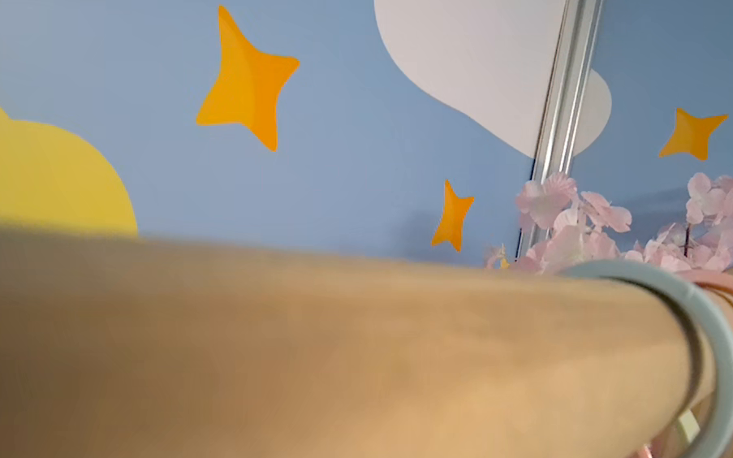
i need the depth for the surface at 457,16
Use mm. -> 477 mm.
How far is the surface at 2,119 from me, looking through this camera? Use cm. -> 23.0 cm.
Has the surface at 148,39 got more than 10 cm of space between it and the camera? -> Yes.
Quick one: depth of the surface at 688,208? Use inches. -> 21.0 in.
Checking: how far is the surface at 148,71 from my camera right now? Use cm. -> 27.6 cm.
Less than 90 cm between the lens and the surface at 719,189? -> Yes.
